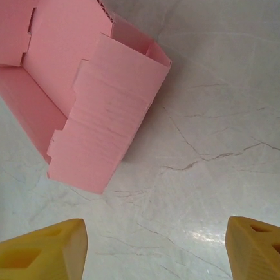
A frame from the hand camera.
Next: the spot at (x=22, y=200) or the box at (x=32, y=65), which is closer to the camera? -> The box at (x=32, y=65)
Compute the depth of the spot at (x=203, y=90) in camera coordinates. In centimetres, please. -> About 14.5cm
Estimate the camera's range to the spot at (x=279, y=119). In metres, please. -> About 0.121m
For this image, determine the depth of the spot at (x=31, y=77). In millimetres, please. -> About 259mm
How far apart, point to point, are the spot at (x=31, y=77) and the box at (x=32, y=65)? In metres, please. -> About 0.013m
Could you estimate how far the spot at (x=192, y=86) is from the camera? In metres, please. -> About 0.150m
